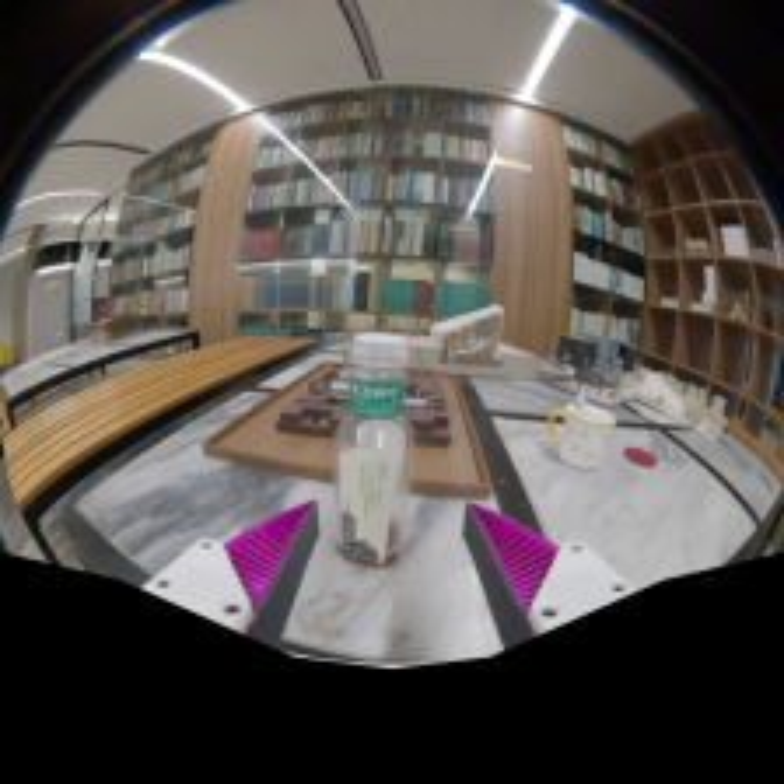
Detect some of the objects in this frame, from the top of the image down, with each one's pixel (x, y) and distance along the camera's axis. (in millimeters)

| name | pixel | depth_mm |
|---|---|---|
| book | [432, 141] | 1973 |
| wooden bookshelf | [411, 162] | 2115 |
| wooden bookshelf | [607, 190] | 1846 |
| book | [362, 281] | 2419 |
| book | [421, 292] | 2390 |
| book | [397, 295] | 2422 |
| white architectural model | [470, 344] | 1071 |
| yellow white mug | [589, 428] | 414 |
| wooden tray | [253, 439] | 471 |
| clear plastic bottle | [376, 439] | 222 |
| red round coaster | [638, 456] | 469 |

